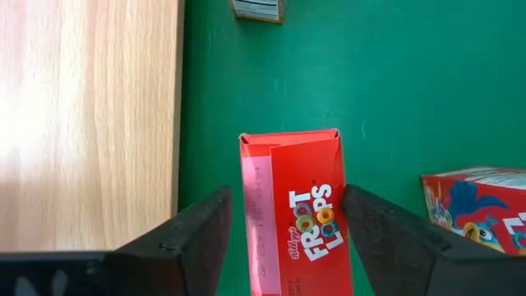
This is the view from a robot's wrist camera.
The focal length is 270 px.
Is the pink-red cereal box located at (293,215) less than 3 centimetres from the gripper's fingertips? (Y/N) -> Y
